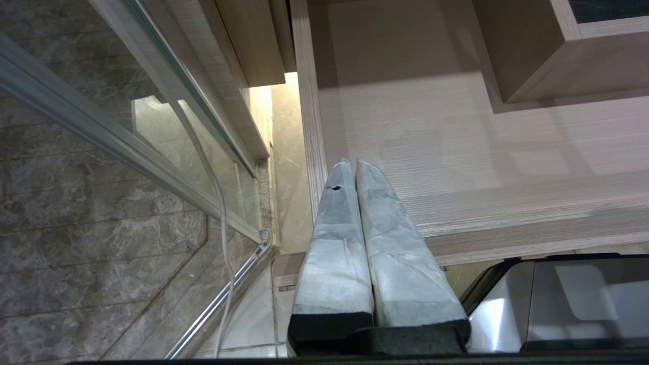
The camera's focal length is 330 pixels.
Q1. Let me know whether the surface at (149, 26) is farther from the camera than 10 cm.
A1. Yes.

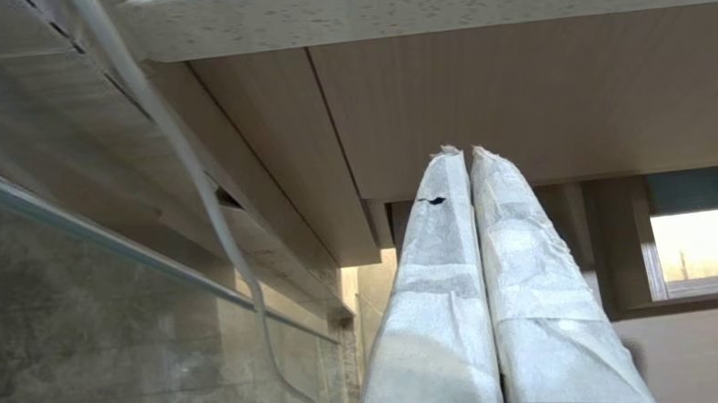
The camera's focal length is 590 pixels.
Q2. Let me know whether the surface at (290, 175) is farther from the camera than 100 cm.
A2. No.

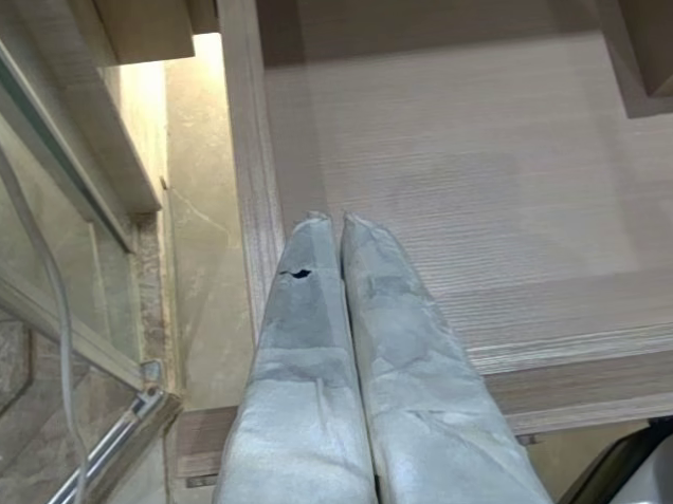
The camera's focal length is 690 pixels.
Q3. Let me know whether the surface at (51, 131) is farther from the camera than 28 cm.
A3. Yes.

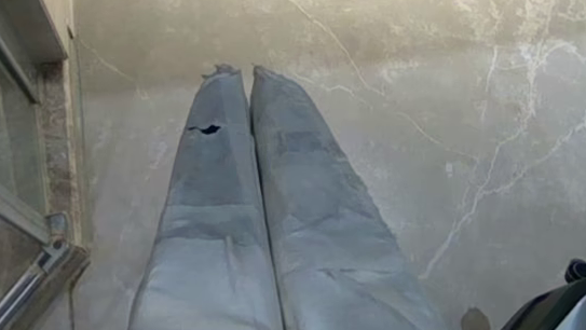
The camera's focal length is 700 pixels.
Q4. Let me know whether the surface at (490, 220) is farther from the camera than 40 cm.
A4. Yes.

